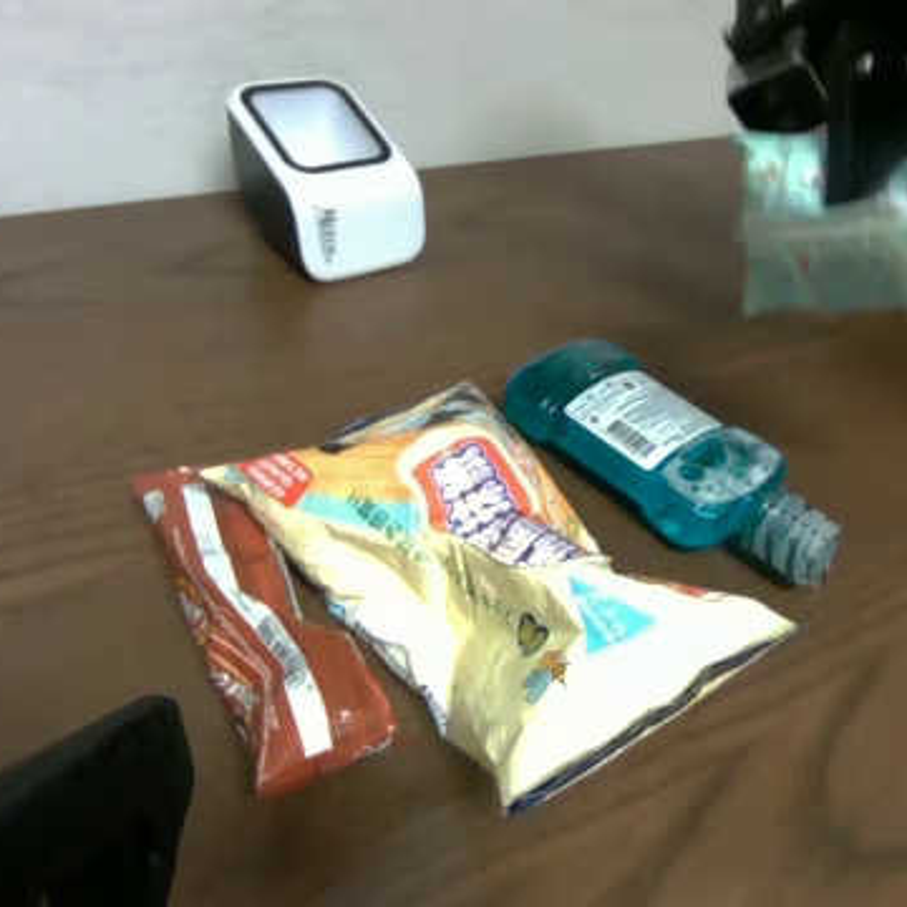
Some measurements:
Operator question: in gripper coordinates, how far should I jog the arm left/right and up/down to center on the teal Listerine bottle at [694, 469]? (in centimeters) It's 5.4 centimeters to the right and 9.5 centimeters down.
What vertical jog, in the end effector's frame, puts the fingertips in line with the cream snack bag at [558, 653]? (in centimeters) The gripper's vertical error to the cream snack bag at [558, 653], expressed in its own frame, is 8.9 centimeters down.
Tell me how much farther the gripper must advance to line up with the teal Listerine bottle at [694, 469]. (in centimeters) Roughly 25.6 centimeters ahead of the tips.
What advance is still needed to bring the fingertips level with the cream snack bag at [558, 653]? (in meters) Approximately 0.123 meters.
